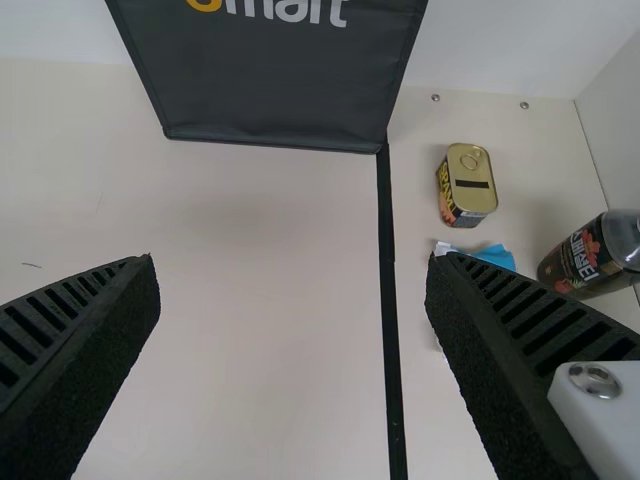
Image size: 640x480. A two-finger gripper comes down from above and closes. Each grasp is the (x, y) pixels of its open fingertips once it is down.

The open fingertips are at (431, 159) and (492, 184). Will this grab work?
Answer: Yes

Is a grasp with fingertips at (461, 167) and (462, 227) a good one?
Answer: No

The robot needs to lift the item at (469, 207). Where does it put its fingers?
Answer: [[433, 176], [492, 217]]

